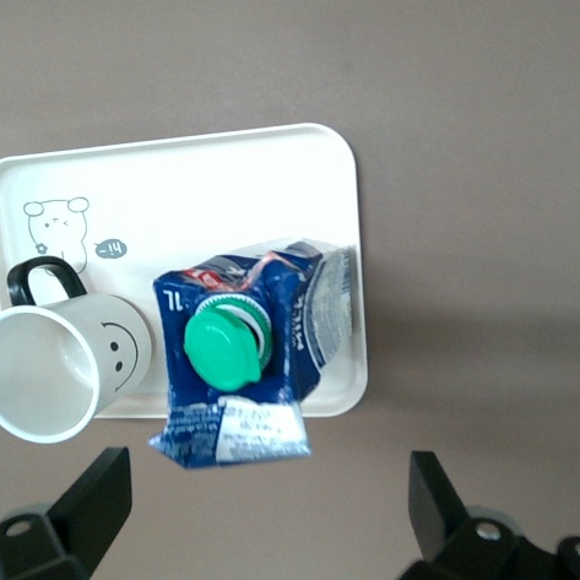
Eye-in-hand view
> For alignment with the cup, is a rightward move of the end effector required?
no
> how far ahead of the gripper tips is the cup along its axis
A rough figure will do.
22 cm
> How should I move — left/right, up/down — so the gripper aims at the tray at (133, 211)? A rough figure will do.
13 cm to the left and 10 cm up
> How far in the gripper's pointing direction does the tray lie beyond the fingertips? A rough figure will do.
23 cm
